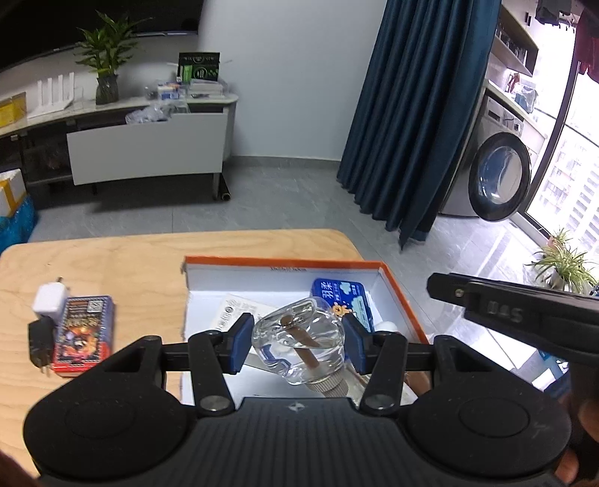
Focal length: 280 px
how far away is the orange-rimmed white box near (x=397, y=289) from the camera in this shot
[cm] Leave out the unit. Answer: 29.9
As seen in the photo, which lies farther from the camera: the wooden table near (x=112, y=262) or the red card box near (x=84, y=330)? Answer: wooden table
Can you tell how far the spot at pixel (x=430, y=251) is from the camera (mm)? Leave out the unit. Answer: 1241
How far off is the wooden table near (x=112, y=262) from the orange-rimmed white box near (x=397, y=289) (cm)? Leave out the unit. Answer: 35.3
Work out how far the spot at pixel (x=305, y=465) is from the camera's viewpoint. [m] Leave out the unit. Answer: 0.043
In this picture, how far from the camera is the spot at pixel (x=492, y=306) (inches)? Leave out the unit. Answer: 3.7
